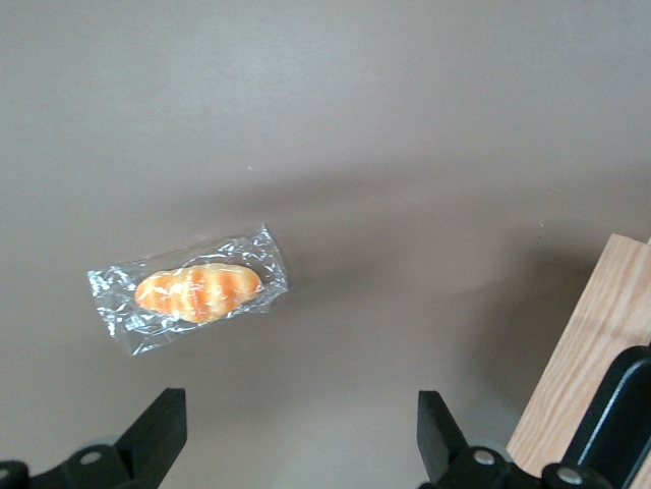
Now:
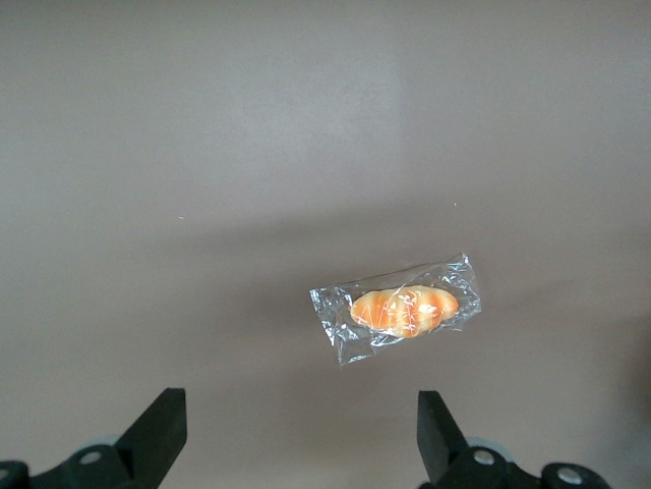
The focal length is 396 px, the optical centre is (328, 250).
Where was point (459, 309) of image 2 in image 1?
[260, 288]
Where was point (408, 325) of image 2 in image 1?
[195, 309]
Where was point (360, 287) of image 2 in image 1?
[146, 267]
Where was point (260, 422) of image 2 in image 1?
[54, 421]
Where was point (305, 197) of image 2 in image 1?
[62, 161]
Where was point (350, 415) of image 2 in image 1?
hidden
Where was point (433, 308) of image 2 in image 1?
[223, 289]
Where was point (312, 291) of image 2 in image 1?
[90, 274]
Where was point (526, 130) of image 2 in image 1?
[327, 79]
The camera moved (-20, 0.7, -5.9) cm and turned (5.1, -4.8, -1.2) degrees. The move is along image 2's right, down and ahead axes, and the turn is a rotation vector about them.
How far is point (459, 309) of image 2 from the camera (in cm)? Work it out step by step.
In image 1: (260, 288)
Lens distortion: small
Corrected for the turn = (260, 288) rotated by (-5.1, 4.8, 1.2) degrees = (292, 322)
Shift in x = 292 − 459 = -167 px
Pixels from centre = 292 − 328 = -36 px
Depth = (focal length × move right − pixels from centre × move ahead) ÷ shift = (396 × (-20) − (-36) × (-5.9)) ÷ (-167) = (-7920 − 212.4) ÷ (-167) = -8132.4 ÷ (-167) = 48.7 cm
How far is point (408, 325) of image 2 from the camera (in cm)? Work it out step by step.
In image 1: (195, 309)
Lens distortion: small
Corrected for the turn = (195, 309) rotated by (-5.1, 4.8, 1.2) degrees = (228, 341)
Shift in x = 228 − 408 = -180 px
Pixels from centre = 228 − 328 = -100 px
Depth = (focal length × move right − pixels from centre × move ahead) ÷ shift = (396 × (-20) − (-100) × (-5.9)) ÷ (-180) = (-7920 − 590) ÷ (-180) = -8510 ÷ (-180) = 47.3 cm
